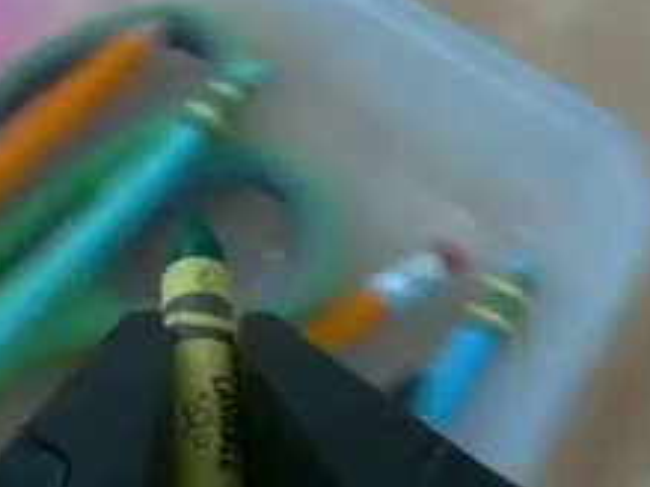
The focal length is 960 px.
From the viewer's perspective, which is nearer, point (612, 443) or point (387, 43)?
point (612, 443)

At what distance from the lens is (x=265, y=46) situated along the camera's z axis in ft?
0.688

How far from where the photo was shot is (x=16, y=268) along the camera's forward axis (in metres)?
0.179

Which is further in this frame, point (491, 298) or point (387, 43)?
point (387, 43)

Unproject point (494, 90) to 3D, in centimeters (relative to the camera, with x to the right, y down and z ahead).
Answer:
(3.5, -3.3, 21.7)

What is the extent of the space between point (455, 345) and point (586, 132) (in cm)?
6.0

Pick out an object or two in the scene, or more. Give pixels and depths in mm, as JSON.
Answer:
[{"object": "yellow pencil", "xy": [194, 414], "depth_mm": 94}, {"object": "green-handled scissors", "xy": [60, 158], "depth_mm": 189}]

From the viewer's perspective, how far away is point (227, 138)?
0.646 ft

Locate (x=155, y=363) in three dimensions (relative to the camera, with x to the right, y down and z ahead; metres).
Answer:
(-0.016, 0.011, 0.090)

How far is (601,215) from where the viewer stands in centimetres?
21.0

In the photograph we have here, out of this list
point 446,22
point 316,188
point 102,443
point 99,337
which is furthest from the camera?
point 446,22

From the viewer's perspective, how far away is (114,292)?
18.1 cm

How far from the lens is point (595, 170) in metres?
0.214

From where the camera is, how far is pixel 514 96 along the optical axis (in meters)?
0.217

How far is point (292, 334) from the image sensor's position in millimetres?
101

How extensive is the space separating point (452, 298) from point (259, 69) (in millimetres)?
61

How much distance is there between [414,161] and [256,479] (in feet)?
0.398

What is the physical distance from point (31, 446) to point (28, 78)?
139 millimetres
